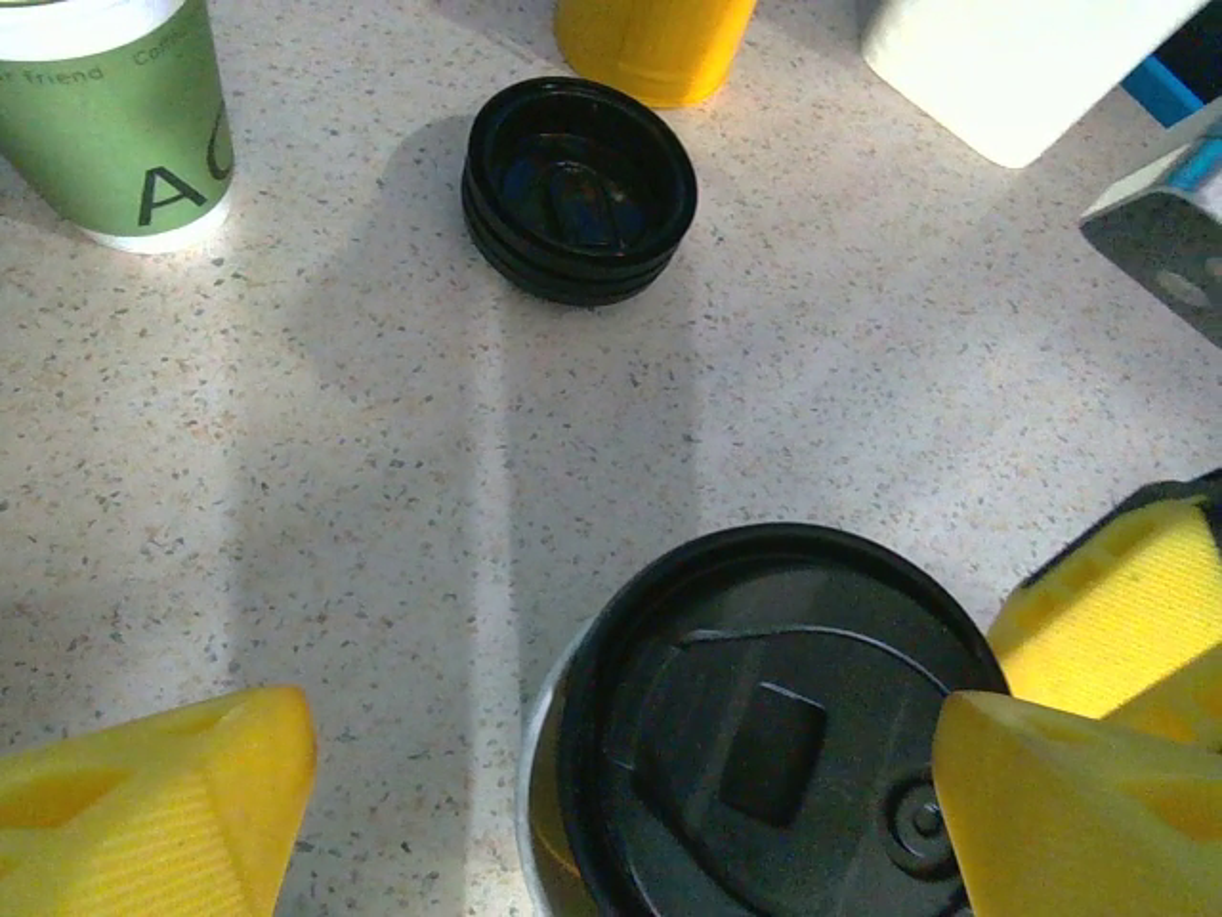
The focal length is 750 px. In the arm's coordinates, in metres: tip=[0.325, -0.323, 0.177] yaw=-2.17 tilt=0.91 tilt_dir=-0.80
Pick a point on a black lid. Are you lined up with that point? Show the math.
Black lid: pixel (579, 180)
Going straight down, the gripper lands at: (573, 743)
Gap right in the image ≈ 0.014 m
Gap up in the image ≈ 0.217 m
Image right, in the arm's axes = (cos(yaw), sin(yaw)) = (cos(-2.17), sin(-2.17)) = (-0.564, -0.826)
Image up, in the arm's axes = (-sin(yaw), cos(yaw)) = (0.826, -0.564)
Move = gap right × image right + gap up × image up = 0.014 × (-0.564, -0.826) + 0.217 × (0.826, -0.564) = (0.171, -0.134) m
New position = tip + move = (0.325, -0.323) + (0.171, -0.134) = (0.496, -0.457) m
Length of the move = √(0.171² + (-0.134)²) = 0.217 m
Lined up (within 0.02 m)? 0.217 ≥ 0.02, so no
